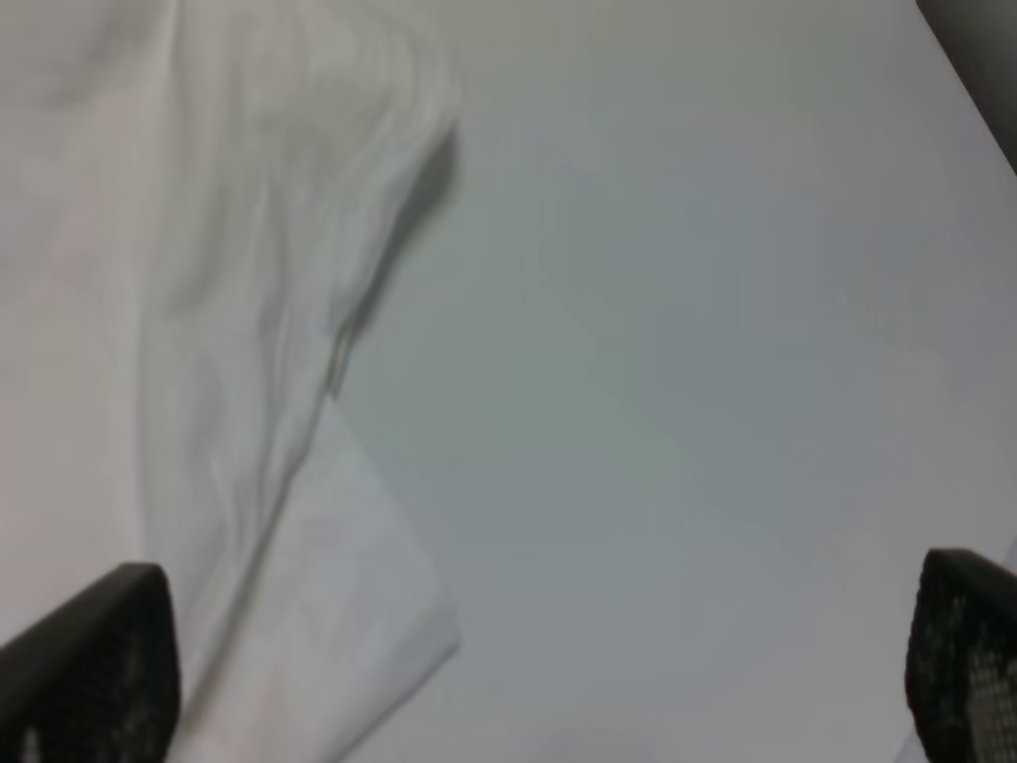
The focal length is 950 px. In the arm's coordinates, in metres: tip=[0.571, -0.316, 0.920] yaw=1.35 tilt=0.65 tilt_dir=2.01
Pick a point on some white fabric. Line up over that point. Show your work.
White fabric: pixel (213, 158)
Going straight down, the gripper lands at: (201, 494)
Gap right in the image ≈ 0.004 m
Gap up in the image ≈ 0.093 m
Image right, in the arm's axes = (cos(yaw), sin(yaw)) = (cos(1.35), sin(1.35)) = (0.219, 0.976)
Image up, in the arm's axes = (-sin(yaw), cos(yaw)) = (-0.976, 0.219)
Move = gap right × image right + gap up × image up = 0.004 × (0.219, 0.976) + 0.093 × (-0.976, 0.219) = (-0.090, 0.024) m
New position = tip + move = (0.571, -0.316) + (-0.090, 0.024) = (0.481, -0.292) m
Distance to move = √((-0.090)² + 0.024²) = 0.093 m
Lined up already (within 0.02 m)? 0.093 ≥ 0.02, so no
